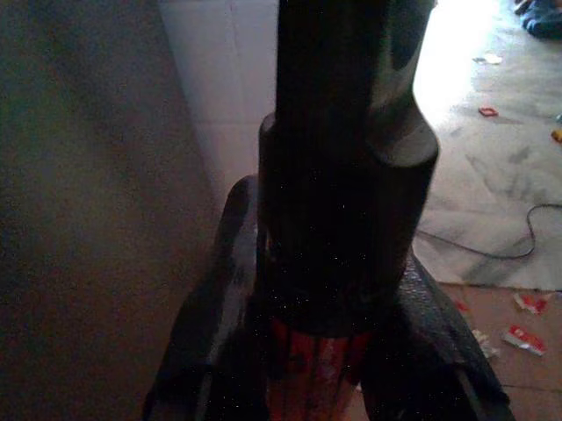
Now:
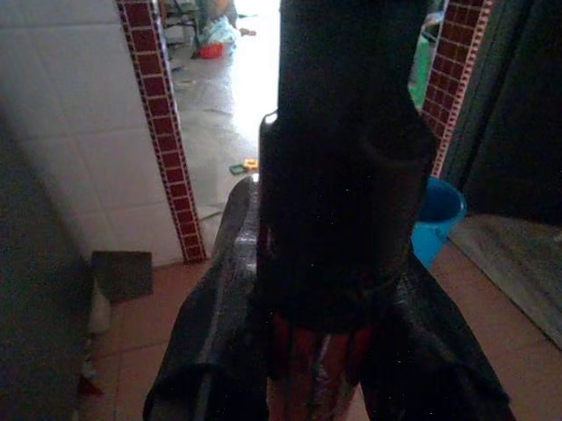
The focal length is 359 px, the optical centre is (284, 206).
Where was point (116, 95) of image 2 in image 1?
hidden
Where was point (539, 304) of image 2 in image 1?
out of view
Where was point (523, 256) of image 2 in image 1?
out of view
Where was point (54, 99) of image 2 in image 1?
[239, 83]
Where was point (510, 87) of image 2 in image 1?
out of view
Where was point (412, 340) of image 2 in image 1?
on the gripper
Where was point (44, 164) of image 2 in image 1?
[214, 150]
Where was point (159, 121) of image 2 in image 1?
hidden
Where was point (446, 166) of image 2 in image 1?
out of view
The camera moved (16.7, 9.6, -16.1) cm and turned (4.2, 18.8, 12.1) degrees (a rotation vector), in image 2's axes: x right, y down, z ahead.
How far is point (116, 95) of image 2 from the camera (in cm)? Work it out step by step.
In image 1: hidden, so can't triangulate
Estimated depth ≈ 83.3 cm
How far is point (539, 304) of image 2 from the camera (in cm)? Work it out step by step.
In image 1: out of view, so can't triangulate
Estimated depth ≈ 104.3 cm
